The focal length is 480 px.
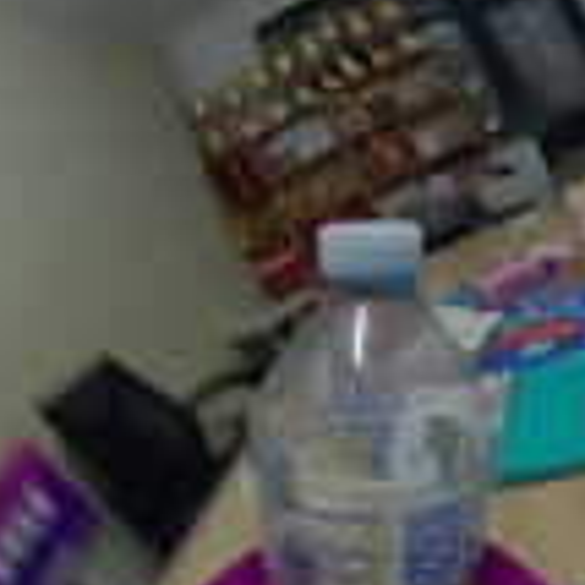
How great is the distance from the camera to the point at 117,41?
3.022 metres

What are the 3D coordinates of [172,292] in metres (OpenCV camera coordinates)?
(-0.684, -0.011, 2.653)

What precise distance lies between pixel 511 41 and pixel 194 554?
368.1 centimetres

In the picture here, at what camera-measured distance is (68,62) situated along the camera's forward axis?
2445mm

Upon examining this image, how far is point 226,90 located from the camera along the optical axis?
3.383 metres

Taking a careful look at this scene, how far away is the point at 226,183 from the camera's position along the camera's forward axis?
11.478 feet

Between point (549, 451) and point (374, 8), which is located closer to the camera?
point (549, 451)

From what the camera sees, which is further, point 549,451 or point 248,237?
point 248,237

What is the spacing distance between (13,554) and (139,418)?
707 millimetres

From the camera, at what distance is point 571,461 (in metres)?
0.331

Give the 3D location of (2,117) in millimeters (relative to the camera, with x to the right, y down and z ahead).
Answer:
(-1454, -884, 1877)

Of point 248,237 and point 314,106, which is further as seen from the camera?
point 248,237

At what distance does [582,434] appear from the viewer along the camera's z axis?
35.1 centimetres

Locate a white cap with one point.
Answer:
(374, 254)

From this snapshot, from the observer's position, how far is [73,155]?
2301 mm

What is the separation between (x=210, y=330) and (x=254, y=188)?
47.01 inches

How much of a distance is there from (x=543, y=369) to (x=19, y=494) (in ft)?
5.239

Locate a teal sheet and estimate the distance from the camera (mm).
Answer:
(560, 418), 394 mm

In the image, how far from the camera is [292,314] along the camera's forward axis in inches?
108.33

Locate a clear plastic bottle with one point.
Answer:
[363,505]

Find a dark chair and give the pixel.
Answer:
(123, 445)
